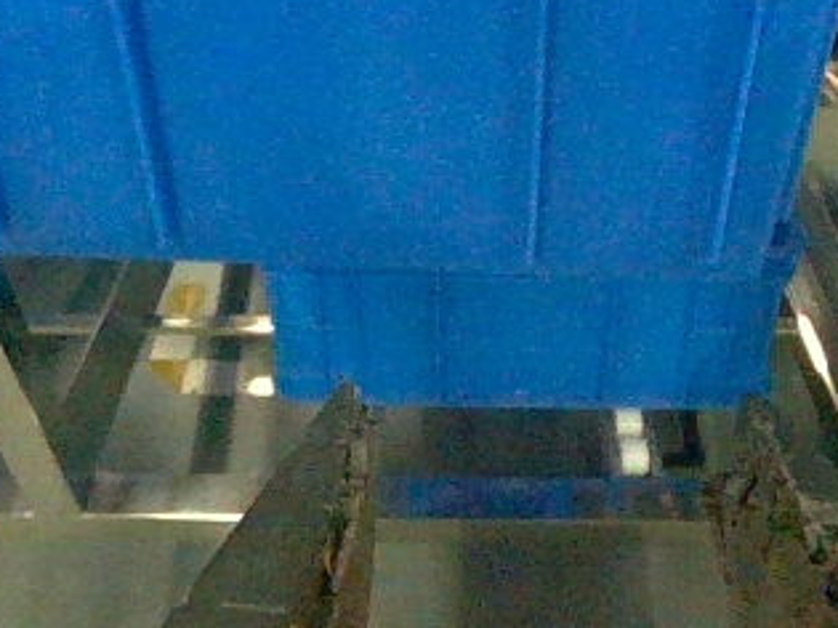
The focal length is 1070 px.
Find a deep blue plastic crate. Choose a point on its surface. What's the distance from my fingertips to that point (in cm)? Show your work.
Where the fingertips would meet: at (545, 426), depth ≈ 10.1 cm
Deep blue plastic crate: at (413, 333), depth ≈ 86.3 cm
Forward = object depth − fingertip depth = 86.3 − 10.1 = 76.2 cm
Right of the fingertips ≈ -3.9 cm
Down from the fingertips ≈ 9.8 cm
Distance = √(forward² + right² + down²) = √(76.2² + (-3.9)² + 9.8²) = 76.9 cm
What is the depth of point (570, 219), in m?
0.391
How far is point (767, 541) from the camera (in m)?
0.090
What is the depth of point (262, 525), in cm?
7.9
